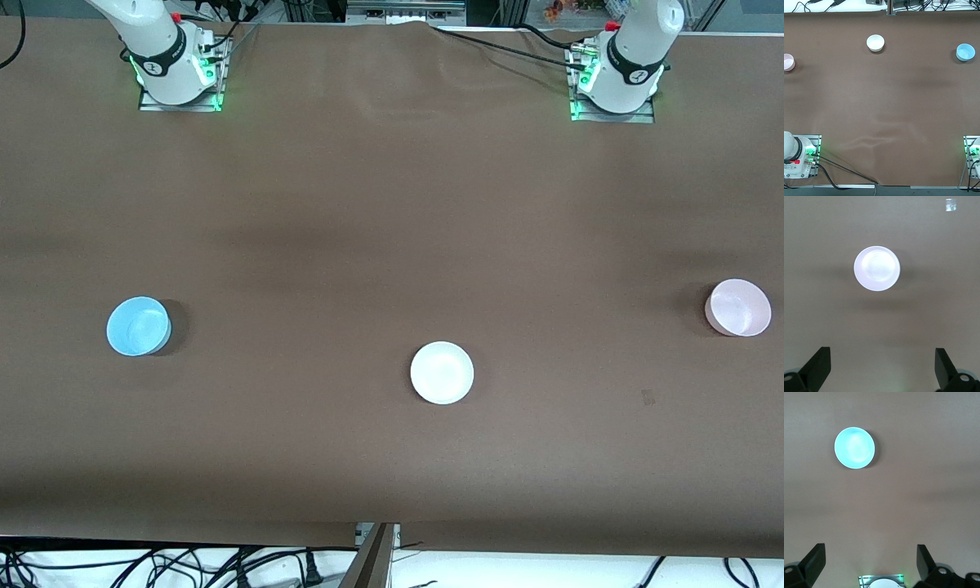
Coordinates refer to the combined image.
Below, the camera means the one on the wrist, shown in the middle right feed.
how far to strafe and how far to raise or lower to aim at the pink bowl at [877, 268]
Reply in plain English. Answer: Before approaching the pink bowl at [877, 268], the arm must first move 4.1 cm to the left and 7.6 cm up.
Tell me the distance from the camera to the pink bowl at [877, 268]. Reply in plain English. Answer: In this image, the depth of the pink bowl at [877, 268] is roughly 50.7 cm.
